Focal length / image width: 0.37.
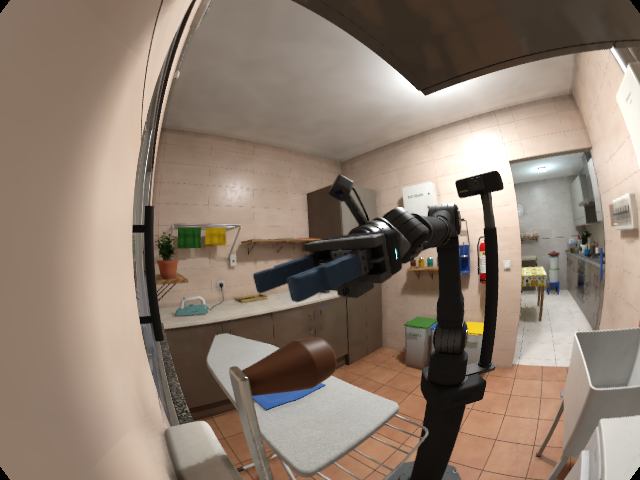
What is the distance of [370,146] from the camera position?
9.442ft

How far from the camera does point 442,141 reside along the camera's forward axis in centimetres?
223.1

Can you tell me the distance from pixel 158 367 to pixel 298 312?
65.91 inches

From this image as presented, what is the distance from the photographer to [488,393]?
4.536 feet

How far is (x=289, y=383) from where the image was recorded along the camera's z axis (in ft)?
0.286

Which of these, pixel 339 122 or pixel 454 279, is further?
pixel 339 122

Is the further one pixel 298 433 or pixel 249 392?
pixel 298 433

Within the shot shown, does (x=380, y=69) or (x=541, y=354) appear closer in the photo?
(x=380, y=69)

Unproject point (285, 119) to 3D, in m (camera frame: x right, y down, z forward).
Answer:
(-0.342, -1.196, 2.122)

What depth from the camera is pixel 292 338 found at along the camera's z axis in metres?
2.006

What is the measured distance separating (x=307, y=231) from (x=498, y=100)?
266.5 cm

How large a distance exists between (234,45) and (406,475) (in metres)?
2.678

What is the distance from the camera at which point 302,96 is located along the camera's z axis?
175.7 centimetres

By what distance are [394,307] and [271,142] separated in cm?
251.9

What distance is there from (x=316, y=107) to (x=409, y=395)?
2.759m

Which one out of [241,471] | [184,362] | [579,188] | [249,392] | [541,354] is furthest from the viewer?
[579,188]

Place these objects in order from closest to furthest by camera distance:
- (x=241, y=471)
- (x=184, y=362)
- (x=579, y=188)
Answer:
(x=241, y=471), (x=184, y=362), (x=579, y=188)

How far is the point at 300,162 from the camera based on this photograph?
296.9 cm

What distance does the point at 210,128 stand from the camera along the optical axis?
207.5cm

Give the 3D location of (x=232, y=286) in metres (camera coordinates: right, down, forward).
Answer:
(-0.898, 0.477, 2.282)

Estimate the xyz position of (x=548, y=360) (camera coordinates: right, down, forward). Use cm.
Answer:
(244.2, 128.8, 142.9)

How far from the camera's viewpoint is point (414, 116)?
6.817ft

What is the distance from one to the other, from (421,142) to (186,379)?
10.744ft
